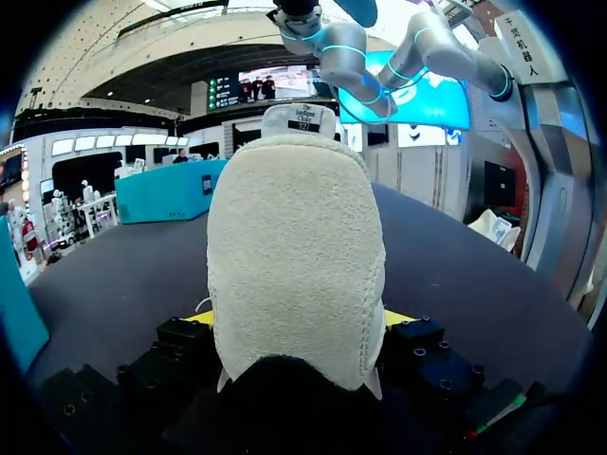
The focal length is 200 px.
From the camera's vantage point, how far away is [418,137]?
3.330m

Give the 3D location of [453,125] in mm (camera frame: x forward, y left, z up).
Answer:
(935, -1047, 735)

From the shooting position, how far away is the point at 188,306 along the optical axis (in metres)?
0.157

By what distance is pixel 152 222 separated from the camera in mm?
433

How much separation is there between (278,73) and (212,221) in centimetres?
680.1

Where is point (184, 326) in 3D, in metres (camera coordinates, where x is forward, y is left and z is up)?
(0.066, 0.049, -0.039)

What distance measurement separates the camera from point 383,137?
4382mm

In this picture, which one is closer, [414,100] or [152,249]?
[152,249]

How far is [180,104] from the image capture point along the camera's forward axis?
4.728 metres

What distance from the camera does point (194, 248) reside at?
280mm

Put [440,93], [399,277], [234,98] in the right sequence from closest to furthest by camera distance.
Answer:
[399,277] < [440,93] < [234,98]

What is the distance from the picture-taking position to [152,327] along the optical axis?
0.124m

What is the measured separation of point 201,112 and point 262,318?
23.518 ft

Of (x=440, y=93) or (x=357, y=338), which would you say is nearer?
(x=357, y=338)

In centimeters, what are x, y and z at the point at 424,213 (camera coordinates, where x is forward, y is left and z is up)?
(43.7, -30.9, 4.6)

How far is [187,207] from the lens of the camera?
0.418m

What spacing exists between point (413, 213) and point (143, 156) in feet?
22.179

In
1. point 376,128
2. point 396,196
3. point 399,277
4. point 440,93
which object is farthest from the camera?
point 376,128

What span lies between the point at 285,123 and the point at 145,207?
0.472 meters

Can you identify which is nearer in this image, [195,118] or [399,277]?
[399,277]

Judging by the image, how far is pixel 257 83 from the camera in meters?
4.840

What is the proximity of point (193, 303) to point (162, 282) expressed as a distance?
2.71 inches

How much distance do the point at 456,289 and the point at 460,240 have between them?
172 millimetres
